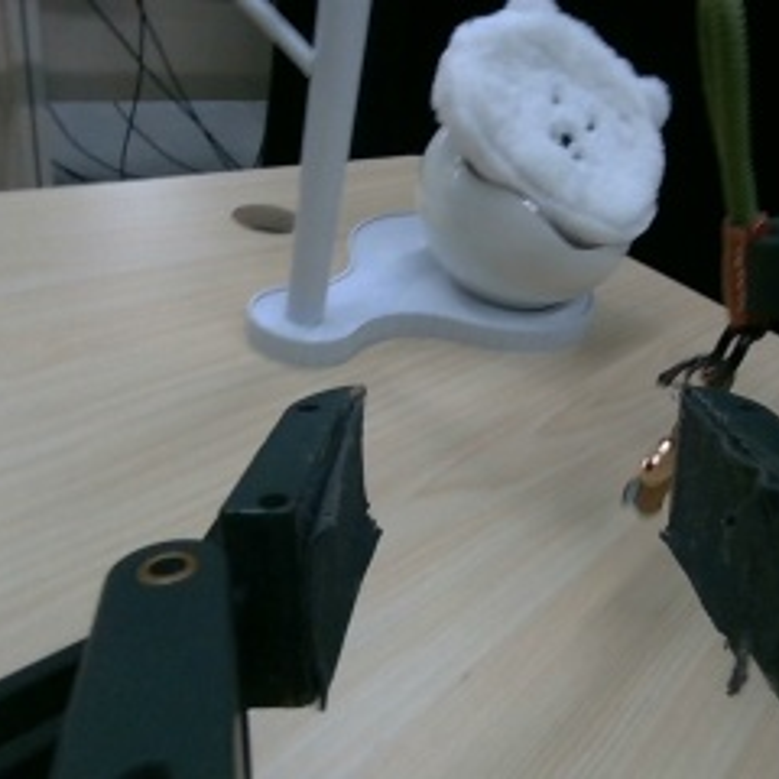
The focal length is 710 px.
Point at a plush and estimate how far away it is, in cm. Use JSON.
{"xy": [553, 115], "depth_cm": 39.0}
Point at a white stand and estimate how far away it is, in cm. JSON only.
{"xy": [394, 300], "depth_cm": 40.4}
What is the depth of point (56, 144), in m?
1.962
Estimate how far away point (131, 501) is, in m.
0.258
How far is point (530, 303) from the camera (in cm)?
41.8
